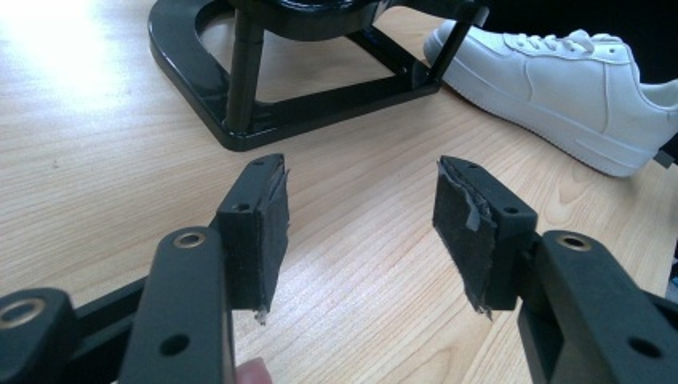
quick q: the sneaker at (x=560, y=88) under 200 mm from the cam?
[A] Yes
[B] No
B
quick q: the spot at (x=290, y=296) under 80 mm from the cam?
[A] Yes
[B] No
B
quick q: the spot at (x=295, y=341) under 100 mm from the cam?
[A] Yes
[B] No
B
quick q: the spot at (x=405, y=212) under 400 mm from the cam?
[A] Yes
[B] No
A
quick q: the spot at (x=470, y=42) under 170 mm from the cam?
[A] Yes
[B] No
B
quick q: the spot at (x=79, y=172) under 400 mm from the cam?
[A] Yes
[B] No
A
